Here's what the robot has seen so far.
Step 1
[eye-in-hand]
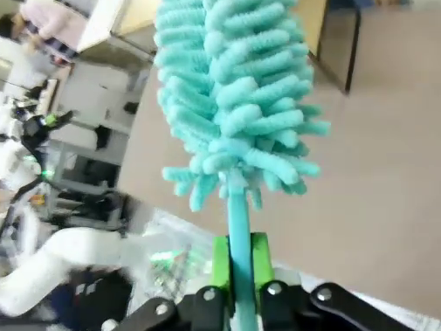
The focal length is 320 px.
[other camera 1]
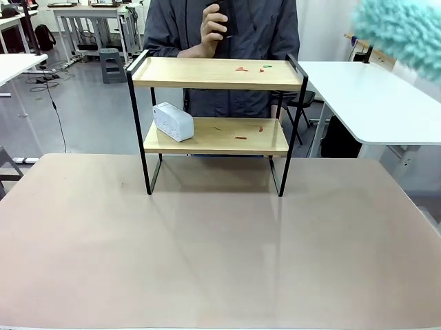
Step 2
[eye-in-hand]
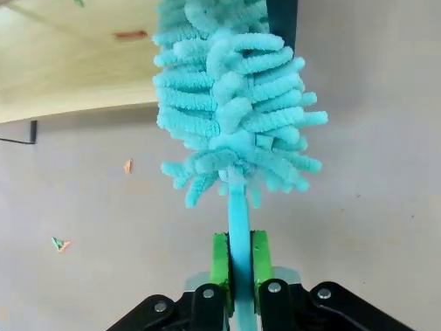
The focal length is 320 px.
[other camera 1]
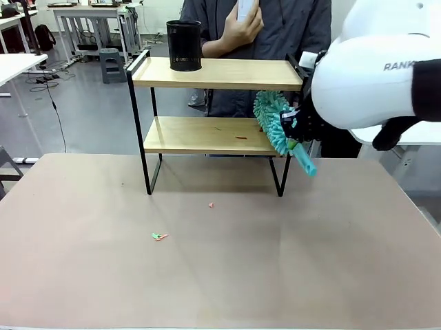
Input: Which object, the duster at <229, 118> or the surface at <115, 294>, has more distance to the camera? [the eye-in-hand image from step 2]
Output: the surface at <115, 294>
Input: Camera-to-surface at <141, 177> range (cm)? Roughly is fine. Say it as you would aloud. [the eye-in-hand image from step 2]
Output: forty-two centimetres
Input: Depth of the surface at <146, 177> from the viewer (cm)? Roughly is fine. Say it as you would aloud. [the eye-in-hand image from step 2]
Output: forty-two centimetres
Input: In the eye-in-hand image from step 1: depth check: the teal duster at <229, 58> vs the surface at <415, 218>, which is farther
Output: the surface at <415, 218>
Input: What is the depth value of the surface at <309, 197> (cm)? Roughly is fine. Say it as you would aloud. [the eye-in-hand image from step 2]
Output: thirty-eight centimetres
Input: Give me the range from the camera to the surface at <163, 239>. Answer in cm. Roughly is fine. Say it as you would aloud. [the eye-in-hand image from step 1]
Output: one hundred eight centimetres
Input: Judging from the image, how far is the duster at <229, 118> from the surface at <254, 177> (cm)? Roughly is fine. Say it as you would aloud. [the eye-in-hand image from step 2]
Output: three centimetres
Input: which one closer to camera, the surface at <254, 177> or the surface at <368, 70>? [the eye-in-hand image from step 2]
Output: the surface at <254, 177>
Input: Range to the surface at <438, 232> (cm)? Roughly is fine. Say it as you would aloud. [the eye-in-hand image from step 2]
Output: thirty-four centimetres
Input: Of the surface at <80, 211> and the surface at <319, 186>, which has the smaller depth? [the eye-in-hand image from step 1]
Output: the surface at <319, 186>
